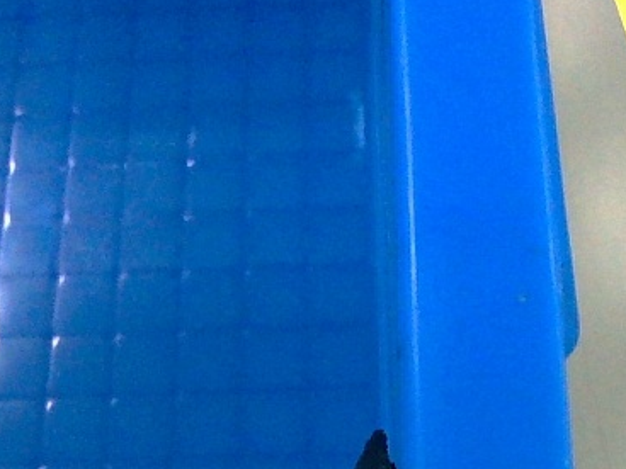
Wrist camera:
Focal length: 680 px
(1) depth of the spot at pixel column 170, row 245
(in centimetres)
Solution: 24.2 cm
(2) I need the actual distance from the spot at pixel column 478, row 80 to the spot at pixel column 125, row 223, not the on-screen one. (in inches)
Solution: 7.6 in
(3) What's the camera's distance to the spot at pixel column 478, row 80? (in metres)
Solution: 0.074 m
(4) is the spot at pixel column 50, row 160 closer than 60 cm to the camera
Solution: yes
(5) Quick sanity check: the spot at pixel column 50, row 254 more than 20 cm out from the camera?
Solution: yes
